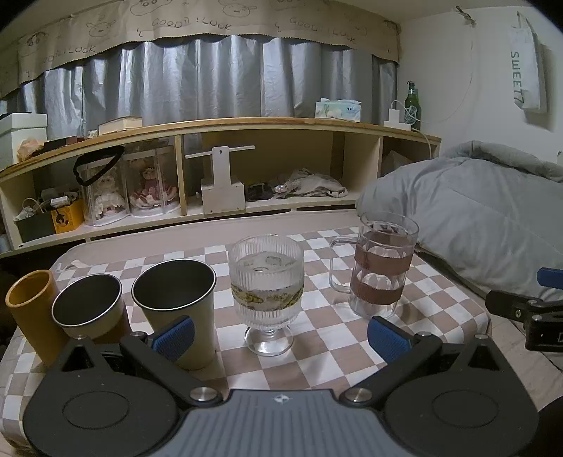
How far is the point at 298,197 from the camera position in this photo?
0.904 m

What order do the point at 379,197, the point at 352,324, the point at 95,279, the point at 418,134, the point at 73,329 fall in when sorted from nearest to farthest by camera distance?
the point at 73,329 → the point at 95,279 → the point at 352,324 → the point at 379,197 → the point at 418,134

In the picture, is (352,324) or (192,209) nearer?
(352,324)

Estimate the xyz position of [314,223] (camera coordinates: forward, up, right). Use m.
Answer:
(0.753, 0.095, 0.096)

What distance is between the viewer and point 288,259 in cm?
25.1

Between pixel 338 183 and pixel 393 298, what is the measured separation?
2.472 ft

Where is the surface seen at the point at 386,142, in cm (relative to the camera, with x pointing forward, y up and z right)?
(106.1, 52.2, 48.4)

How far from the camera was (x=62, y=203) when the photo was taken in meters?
0.631

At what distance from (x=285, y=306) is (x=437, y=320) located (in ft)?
0.772

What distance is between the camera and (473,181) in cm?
53.9

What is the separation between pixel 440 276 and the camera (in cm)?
41.0

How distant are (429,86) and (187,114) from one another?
1.053 metres

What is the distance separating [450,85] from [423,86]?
16.4 cm

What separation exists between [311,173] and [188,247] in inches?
21.87

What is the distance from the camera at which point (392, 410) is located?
0.050 m

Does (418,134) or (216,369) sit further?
(418,134)

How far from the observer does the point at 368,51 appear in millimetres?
904

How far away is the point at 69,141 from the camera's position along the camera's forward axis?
52.9cm

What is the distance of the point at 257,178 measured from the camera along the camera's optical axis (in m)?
1.004

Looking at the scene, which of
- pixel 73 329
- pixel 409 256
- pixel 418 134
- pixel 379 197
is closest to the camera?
pixel 73 329

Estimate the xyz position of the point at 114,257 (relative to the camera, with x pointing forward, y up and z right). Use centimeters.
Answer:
(54.6, -0.3, -40.3)

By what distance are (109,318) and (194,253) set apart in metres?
0.283
